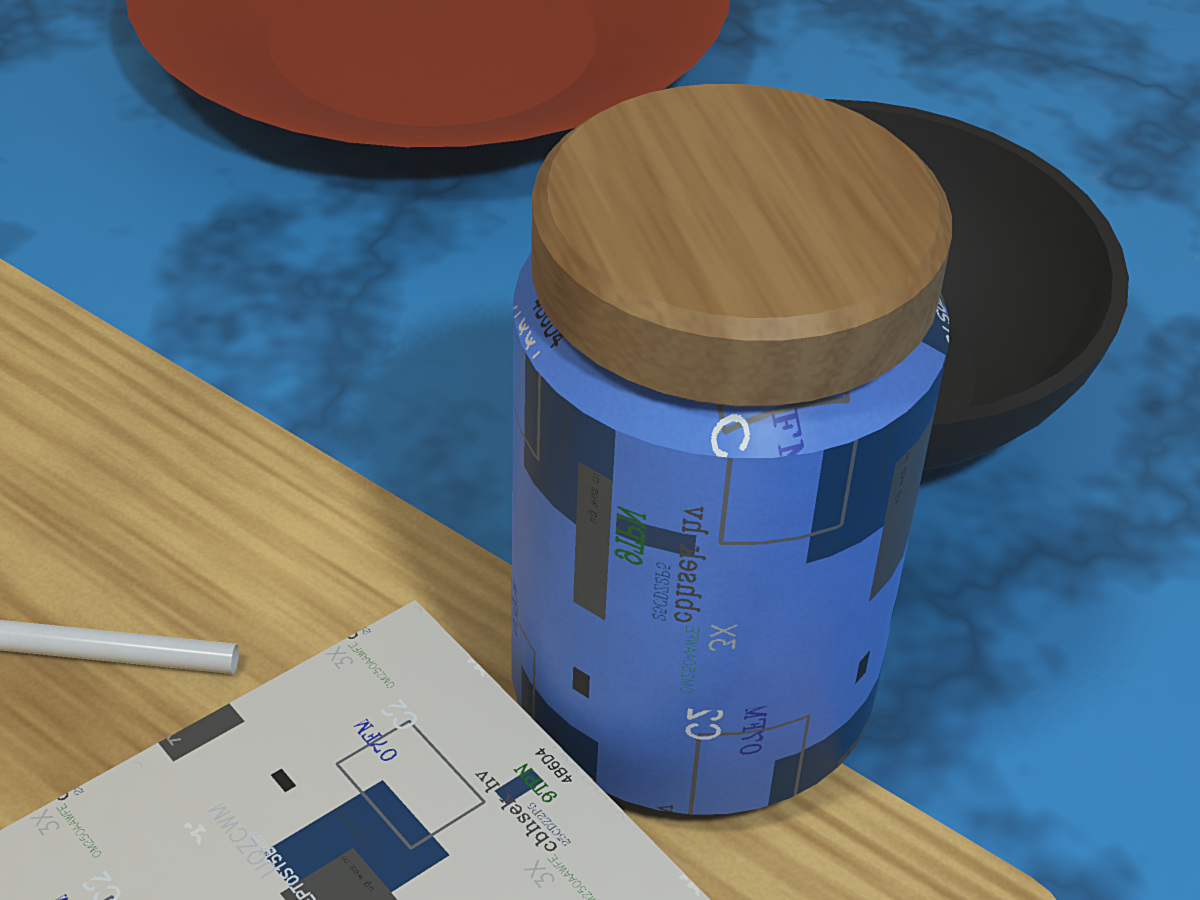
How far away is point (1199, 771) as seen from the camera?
0.327m

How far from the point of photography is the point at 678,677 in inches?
11.28

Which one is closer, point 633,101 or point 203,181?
point 633,101

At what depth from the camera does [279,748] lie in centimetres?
30.1

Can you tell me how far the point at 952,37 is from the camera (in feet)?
1.610

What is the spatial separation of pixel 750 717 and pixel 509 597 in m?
0.069

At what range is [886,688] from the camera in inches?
13.28

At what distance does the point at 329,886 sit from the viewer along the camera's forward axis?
28.4 cm

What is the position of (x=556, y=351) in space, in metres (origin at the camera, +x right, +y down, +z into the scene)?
(-0.006, -0.013, 0.265)

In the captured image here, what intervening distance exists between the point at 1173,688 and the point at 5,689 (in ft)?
0.655

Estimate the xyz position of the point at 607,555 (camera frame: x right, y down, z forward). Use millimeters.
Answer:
(1, 15, 275)

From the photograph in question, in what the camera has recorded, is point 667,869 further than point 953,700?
No

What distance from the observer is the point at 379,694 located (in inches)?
12.20

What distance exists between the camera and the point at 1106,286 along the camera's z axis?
1.216ft

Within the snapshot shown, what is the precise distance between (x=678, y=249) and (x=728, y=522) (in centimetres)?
3.8

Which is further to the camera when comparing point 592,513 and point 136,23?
point 136,23

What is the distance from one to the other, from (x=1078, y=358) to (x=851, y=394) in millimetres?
106
